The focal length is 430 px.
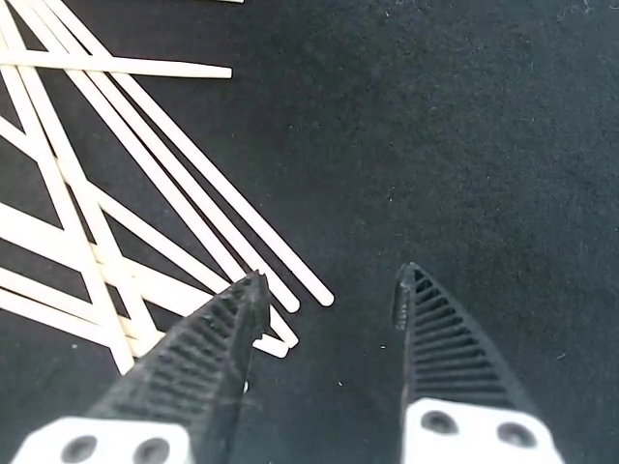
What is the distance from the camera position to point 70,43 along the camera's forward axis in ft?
0.605

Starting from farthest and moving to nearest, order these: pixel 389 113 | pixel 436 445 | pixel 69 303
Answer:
pixel 389 113
pixel 69 303
pixel 436 445

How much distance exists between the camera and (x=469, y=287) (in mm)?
193

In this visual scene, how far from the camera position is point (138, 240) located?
0.563ft

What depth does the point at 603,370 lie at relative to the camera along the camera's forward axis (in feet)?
0.639

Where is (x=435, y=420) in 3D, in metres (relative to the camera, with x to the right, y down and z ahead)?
(0.021, 0.034, 0.079)

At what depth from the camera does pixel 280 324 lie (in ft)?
0.568

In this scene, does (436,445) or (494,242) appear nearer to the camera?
(436,445)

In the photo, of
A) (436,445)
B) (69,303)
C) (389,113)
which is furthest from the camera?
(389,113)

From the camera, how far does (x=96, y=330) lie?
0.159 m

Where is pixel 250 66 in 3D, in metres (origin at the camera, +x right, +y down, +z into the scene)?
(-0.032, -0.076, 0.201)

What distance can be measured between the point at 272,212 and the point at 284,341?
0.054 m

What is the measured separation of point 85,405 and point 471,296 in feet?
0.515

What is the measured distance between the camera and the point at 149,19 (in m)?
0.197

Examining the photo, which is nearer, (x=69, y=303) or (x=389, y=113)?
(x=69, y=303)

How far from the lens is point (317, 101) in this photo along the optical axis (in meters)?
0.202

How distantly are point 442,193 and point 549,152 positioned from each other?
0.065 metres

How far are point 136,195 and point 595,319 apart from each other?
8.21 inches

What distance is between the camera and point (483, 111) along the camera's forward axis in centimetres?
21.9

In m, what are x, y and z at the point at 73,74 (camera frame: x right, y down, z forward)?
(-0.102, -0.066, 0.182)

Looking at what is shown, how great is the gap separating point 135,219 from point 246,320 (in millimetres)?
83

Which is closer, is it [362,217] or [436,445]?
[436,445]

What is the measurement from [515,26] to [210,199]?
18.9 cm
